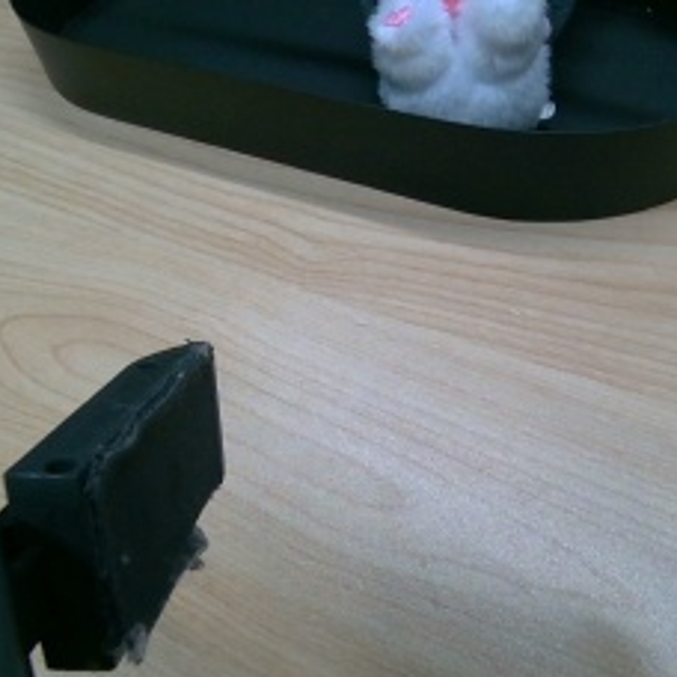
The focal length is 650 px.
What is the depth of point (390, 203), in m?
0.202
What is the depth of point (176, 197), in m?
0.210
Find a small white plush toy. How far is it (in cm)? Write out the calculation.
Position in the image: (458, 48)
Edge pixels: (375, 65), (547, 65)
Span in pixels = 547 - 375 = 172 px
Real span ≈ 4.8 cm
Distance = focal length * real span / span in pixels = 650 * 4.8 / 172 = 18.1 cm
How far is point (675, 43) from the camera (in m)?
0.252
